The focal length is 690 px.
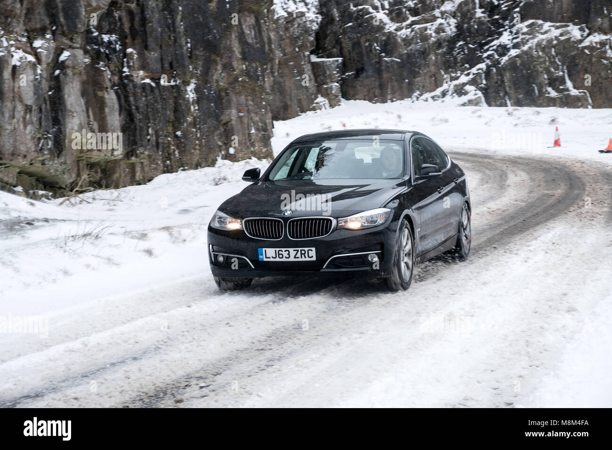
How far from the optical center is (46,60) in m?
14.5

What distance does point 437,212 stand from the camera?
25.7 feet

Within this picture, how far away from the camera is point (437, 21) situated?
171ft

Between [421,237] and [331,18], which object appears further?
[331,18]

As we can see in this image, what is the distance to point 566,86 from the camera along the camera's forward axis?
1742 inches

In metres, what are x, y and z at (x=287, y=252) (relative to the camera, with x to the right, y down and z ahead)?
(-0.18, 0.26, 6.58)

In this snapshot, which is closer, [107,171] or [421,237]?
[421,237]

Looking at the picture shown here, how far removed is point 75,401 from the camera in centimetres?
420

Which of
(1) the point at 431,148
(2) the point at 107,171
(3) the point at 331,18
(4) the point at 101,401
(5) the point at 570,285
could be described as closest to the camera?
(4) the point at 101,401

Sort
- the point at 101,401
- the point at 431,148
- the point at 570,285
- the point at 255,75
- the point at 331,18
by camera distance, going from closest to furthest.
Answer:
the point at 101,401, the point at 570,285, the point at 431,148, the point at 255,75, the point at 331,18

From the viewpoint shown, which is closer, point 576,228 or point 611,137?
point 576,228

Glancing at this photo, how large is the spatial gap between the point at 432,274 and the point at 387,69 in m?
47.3

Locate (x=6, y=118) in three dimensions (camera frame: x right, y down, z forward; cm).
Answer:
(-575, -205, 1328)

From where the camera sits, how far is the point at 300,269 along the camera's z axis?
6.62m

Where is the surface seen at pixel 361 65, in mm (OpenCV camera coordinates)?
(4318, -12438, 54000)

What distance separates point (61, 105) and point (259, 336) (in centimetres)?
1095

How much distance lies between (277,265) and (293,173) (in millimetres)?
1653

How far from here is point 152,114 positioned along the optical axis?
17516mm

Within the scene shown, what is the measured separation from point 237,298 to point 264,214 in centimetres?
89

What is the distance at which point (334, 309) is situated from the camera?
20.5 feet

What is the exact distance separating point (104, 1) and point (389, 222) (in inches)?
485

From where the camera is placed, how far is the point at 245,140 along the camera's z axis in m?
20.5
